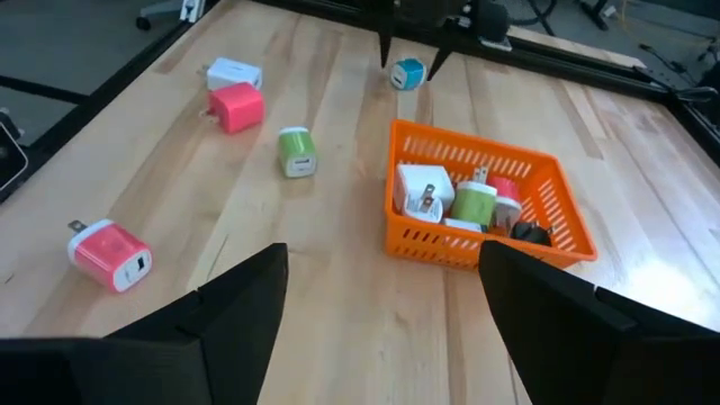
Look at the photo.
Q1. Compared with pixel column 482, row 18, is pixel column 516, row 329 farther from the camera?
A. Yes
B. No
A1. B

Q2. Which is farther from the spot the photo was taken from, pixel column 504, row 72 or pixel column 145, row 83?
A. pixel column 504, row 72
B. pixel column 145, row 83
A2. A

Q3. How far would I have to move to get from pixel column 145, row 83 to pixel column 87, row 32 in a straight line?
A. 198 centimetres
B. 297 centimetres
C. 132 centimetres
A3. A

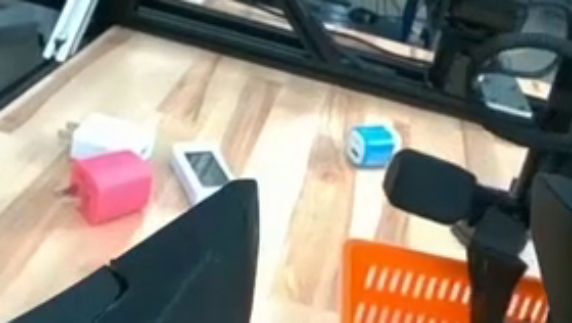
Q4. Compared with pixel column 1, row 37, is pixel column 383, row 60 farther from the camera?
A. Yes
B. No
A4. B

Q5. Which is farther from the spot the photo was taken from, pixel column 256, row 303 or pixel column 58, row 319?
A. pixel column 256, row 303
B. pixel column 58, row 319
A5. A

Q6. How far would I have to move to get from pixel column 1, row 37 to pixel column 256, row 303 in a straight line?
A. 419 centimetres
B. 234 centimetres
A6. B

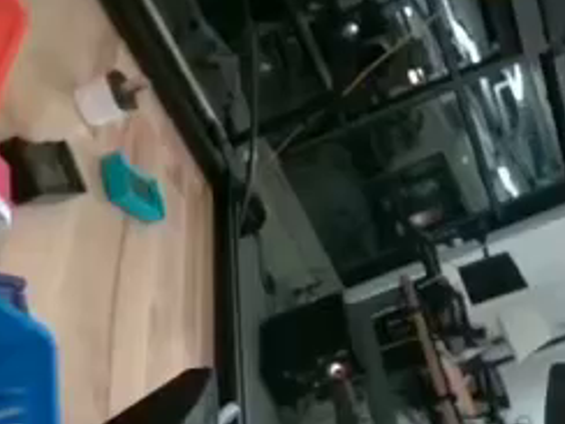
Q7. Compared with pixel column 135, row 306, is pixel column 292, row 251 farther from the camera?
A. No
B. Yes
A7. B

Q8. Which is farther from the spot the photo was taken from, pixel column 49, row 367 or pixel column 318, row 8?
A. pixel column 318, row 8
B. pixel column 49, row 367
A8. A

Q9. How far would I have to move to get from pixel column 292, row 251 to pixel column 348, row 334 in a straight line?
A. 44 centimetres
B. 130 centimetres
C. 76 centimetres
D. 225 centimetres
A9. C

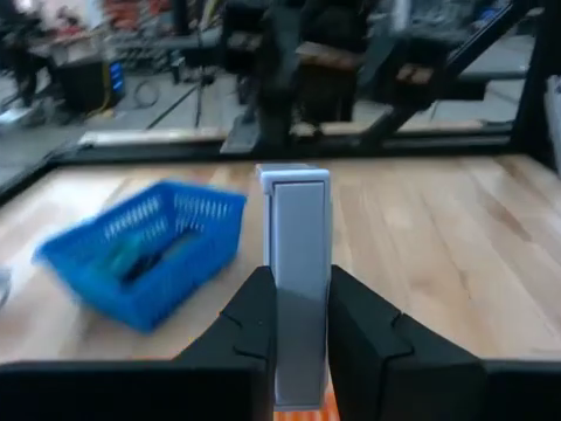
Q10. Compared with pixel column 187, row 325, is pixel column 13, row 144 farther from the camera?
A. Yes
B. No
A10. A

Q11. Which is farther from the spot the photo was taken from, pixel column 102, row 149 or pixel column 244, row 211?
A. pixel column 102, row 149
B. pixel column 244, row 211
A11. A

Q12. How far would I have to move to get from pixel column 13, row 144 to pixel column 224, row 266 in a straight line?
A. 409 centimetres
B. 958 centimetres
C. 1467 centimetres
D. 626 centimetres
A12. A

